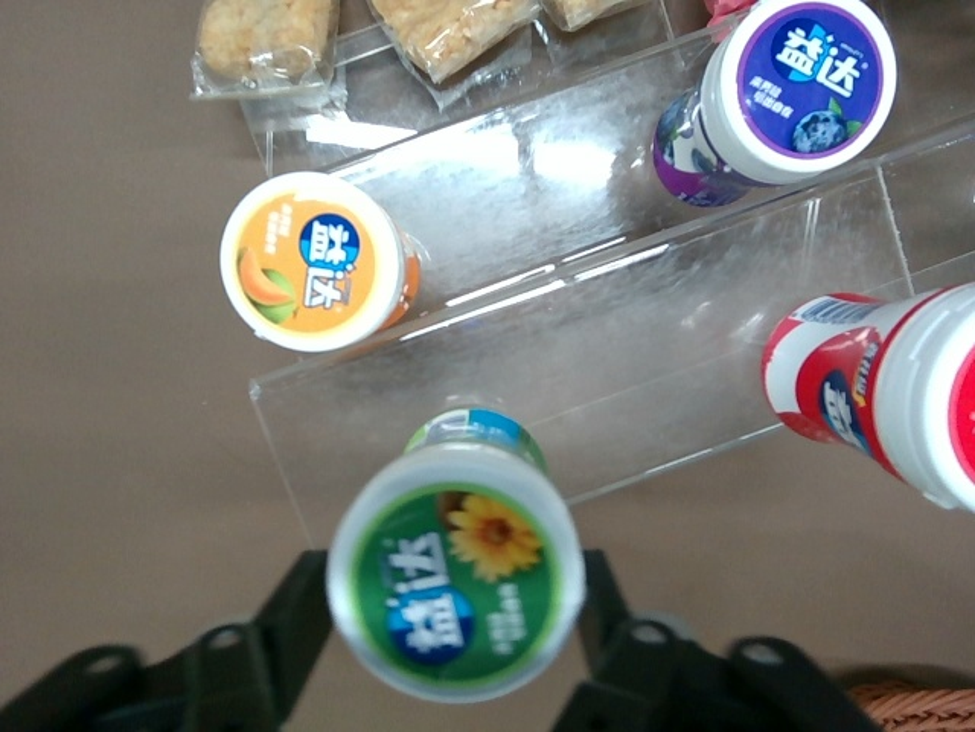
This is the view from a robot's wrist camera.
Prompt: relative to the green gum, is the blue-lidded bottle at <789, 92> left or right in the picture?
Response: Right.

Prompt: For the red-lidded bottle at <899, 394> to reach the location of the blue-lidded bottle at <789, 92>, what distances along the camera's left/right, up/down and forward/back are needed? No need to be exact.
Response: Left 3 millimetres, up 89 millimetres, forward 44 millimetres.

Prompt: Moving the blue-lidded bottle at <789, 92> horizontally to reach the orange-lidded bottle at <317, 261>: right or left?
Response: Left.

